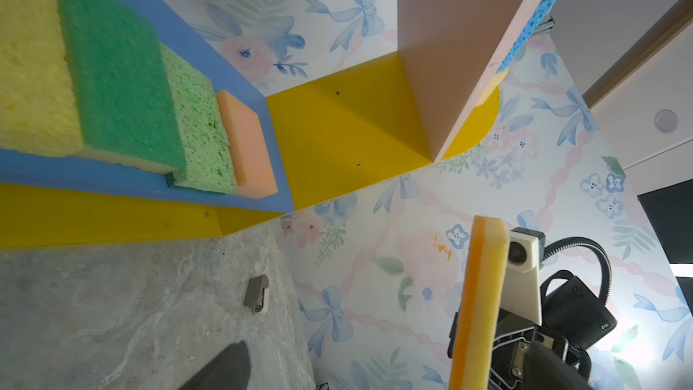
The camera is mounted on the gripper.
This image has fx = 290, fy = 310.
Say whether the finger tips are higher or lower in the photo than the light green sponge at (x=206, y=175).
lower
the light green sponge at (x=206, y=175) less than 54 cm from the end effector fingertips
yes
